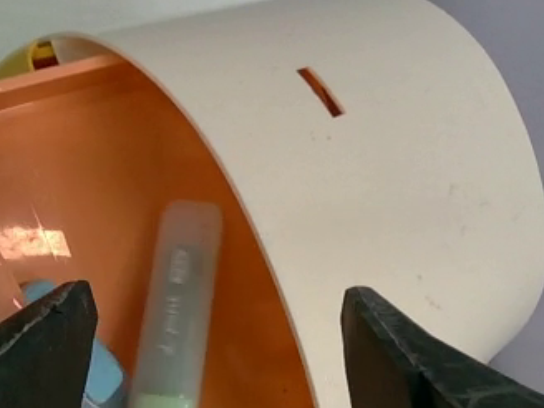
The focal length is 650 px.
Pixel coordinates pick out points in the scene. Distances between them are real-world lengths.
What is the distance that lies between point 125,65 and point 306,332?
116 millimetres

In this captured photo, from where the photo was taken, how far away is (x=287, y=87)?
219 millimetres

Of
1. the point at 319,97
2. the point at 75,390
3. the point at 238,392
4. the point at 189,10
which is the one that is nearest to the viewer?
the point at 75,390

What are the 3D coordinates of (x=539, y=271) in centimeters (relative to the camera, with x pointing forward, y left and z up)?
(29.9, -12.1, -3.0)

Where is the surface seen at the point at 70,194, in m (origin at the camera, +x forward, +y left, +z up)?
(0.231, 0.072, 0.003)

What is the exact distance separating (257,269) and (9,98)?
106mm

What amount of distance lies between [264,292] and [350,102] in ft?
0.251

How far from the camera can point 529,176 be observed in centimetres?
29.1

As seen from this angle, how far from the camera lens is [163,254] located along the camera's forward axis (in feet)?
0.745

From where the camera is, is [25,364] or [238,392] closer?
[25,364]

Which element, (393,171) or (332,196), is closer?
(332,196)

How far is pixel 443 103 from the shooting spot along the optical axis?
0.265 m

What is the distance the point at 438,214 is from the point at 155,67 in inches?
4.58

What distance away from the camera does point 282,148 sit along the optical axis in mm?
206

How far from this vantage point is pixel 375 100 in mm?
241

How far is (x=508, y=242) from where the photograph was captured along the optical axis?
276 mm

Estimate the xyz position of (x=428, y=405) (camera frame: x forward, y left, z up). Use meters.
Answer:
(0.083, -0.020, -0.026)

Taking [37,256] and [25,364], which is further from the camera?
[37,256]

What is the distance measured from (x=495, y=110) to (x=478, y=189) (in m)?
0.042

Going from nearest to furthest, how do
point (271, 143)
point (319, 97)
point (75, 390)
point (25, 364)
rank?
1. point (25, 364)
2. point (75, 390)
3. point (271, 143)
4. point (319, 97)

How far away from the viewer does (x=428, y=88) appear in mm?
262

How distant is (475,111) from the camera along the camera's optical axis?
0.276 metres

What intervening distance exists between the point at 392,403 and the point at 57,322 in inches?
2.47
